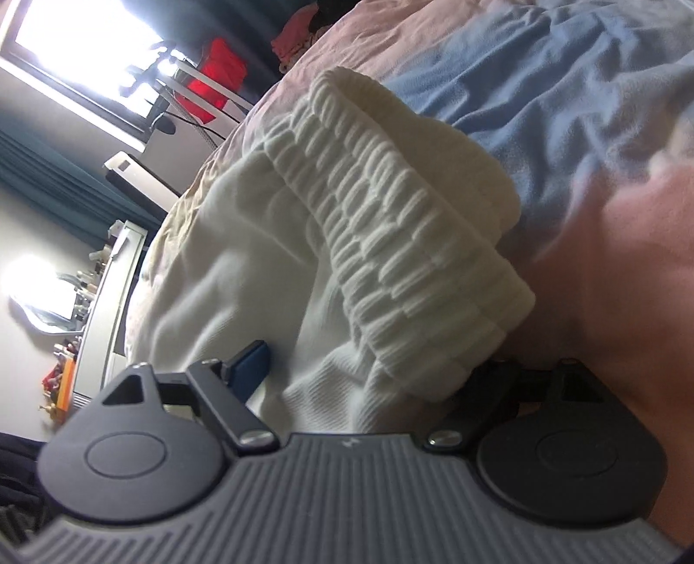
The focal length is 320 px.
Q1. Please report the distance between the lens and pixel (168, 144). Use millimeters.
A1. Estimated at 1667 millimeters.

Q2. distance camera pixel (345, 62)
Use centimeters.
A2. Pixel (345, 62) sits about 33.3 centimeters away.

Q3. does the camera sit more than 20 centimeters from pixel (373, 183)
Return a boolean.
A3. false

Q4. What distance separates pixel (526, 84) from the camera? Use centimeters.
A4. 15.1 centimeters.

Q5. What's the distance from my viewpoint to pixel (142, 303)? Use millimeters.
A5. Pixel (142, 303) sits about 580 millimeters away.

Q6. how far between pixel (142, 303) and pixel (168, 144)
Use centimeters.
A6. Just about 157.4 centimeters.

